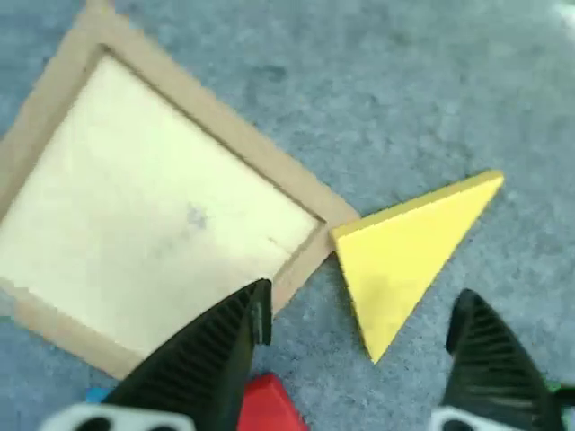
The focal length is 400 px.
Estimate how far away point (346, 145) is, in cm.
15.6
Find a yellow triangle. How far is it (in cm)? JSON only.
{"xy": [393, 250], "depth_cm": 15.8}
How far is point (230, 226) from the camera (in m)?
0.164
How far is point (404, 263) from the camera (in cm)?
16.0
